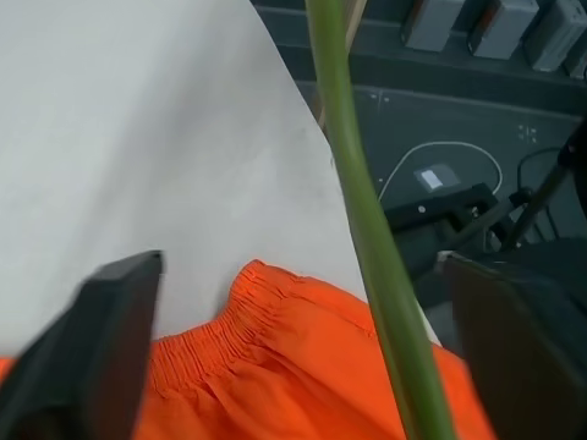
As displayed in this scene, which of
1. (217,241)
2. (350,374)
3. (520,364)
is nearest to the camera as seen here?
(520,364)

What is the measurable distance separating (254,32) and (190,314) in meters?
0.264

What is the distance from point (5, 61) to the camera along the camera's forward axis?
0.355m

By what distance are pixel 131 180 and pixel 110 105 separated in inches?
2.85

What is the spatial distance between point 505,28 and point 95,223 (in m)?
1.351

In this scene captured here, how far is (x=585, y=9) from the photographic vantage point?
1390mm

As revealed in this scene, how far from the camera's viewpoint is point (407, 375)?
7.8 cm

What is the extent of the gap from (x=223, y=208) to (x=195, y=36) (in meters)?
0.178

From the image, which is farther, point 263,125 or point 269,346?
point 263,125

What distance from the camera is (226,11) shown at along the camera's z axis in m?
0.431

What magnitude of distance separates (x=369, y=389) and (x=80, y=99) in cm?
28.5

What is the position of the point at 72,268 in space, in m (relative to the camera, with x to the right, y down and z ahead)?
(-0.129, 0.028, 0.271)

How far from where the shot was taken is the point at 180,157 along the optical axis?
332mm

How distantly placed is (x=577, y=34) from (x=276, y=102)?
129.9cm

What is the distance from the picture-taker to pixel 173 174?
322 millimetres

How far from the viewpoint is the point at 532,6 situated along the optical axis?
1311mm

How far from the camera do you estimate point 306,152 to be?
353 mm

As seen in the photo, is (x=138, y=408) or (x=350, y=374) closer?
(x=138, y=408)

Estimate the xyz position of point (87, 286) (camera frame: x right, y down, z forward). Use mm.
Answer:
(-34, 11, 77)

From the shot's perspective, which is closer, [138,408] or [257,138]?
[138,408]

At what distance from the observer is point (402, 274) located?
3.34 inches

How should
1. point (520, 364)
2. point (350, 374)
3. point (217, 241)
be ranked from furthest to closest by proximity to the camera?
point (217, 241)
point (350, 374)
point (520, 364)

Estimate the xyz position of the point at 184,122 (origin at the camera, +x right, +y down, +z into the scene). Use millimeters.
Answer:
(-80, -71, 350)
